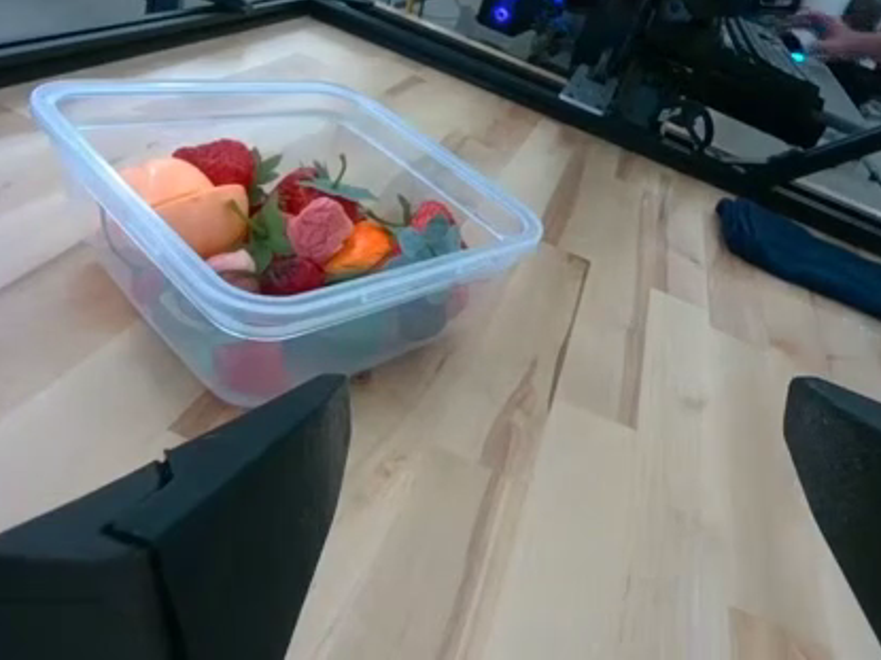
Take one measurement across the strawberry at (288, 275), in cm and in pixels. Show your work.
Actual size ≈ 2.5 cm
Edges: (262, 275), (321, 275)
Apparent size = 321 − 262 = 59 px
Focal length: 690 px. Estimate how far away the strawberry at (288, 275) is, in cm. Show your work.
Depth = focal length × actual size / apparent size = 690 × 2.5 / 59 = 29.2 cm
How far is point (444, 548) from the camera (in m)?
0.251
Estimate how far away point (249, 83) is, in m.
0.352
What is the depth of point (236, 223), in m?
0.309
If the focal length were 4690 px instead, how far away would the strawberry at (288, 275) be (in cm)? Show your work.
Depth = focal length × actual size / apparent size = 4690 × 2.5 / 59 = 198.7 cm
